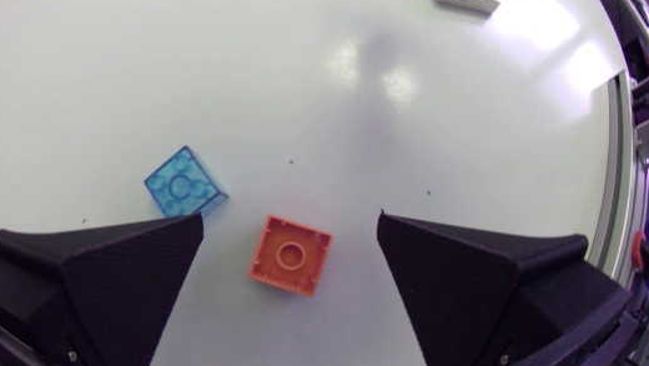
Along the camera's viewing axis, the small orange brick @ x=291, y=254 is 12.9cm out.
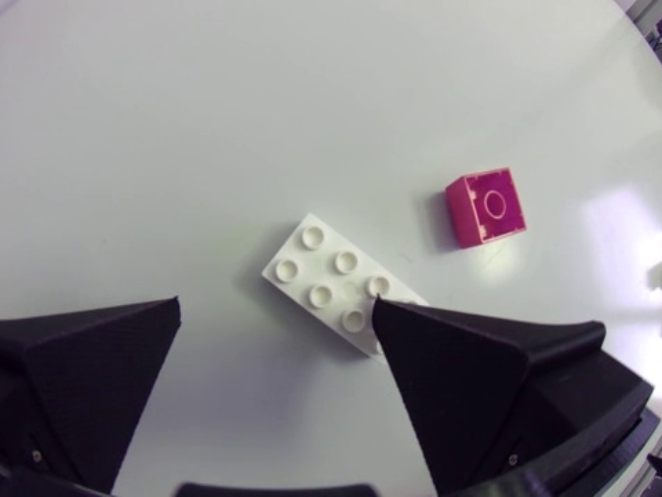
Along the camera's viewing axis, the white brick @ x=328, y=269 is 12.1cm out.
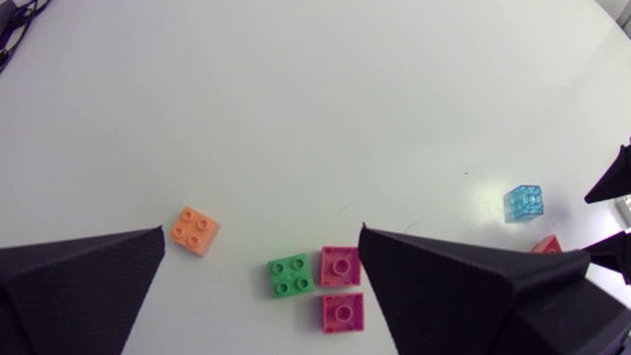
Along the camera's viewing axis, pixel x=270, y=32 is 34.7cm out.
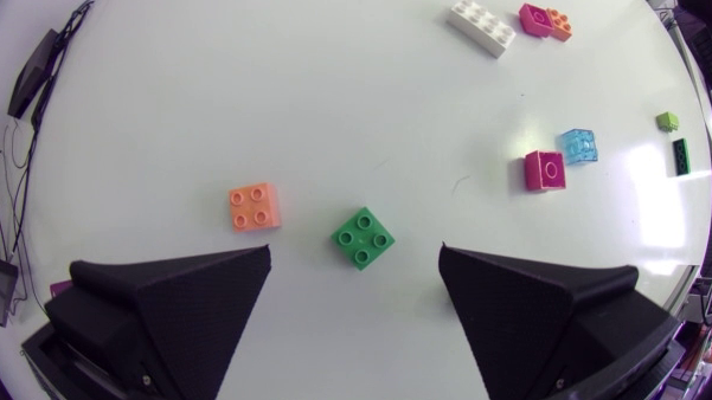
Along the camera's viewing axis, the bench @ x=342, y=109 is 20.2cm out.
